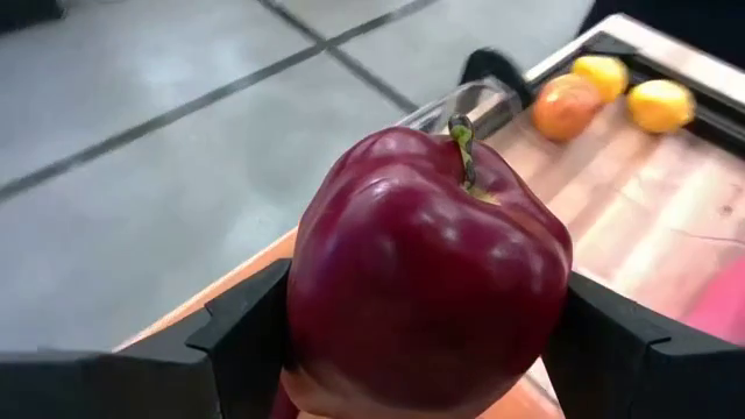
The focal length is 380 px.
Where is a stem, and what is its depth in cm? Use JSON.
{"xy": [463, 134], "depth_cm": 9.5}
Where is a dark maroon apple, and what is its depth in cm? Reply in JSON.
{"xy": [433, 260], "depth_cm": 7.1}
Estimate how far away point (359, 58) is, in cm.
191.3
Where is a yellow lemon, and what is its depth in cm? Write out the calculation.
Location: (660, 99)
Edges: (661, 80), (661, 132)
Size in pixels = 132 - 80 = 52 px
True size ≈ 5.9 cm
Depth = focal length × true size / size in pixels = 380 × 5.9 / 52 = 43.1 cm
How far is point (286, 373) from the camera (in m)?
0.098
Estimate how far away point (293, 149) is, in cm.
153.7
